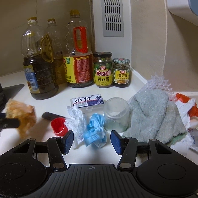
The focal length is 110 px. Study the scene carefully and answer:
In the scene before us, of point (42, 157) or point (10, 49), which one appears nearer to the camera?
point (42, 157)

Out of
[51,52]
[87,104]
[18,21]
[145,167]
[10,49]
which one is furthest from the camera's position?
[10,49]

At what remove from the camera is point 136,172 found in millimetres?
50

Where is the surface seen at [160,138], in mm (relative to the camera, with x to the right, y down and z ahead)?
(80, 49, 125)

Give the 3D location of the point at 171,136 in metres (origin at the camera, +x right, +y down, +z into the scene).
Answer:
(0.096, 0.046, 0.120)

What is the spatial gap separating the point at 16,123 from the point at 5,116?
36 millimetres

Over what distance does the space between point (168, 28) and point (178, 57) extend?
76 mm

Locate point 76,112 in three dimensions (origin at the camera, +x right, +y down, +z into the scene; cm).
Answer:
(-4.4, 2.8, 22.2)

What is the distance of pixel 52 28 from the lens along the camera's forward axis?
0.362 meters

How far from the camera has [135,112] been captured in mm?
201

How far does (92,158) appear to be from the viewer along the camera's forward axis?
18.2cm

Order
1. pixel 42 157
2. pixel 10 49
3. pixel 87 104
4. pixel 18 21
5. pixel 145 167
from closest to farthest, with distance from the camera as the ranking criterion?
1. pixel 145 167
2. pixel 42 157
3. pixel 87 104
4. pixel 18 21
5. pixel 10 49

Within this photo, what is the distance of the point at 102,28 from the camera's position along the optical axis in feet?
1.214

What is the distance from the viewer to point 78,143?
7.73 inches

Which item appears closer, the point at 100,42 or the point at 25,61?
the point at 25,61

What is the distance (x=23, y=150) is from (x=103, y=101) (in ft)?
0.749

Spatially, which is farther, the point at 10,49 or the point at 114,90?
the point at 10,49

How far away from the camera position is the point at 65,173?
4.6 cm

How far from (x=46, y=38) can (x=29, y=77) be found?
137 millimetres

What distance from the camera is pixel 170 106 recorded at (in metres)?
0.157

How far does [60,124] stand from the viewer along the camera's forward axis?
22.9 cm

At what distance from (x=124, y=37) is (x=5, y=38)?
651 mm

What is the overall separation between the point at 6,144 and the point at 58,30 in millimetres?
433
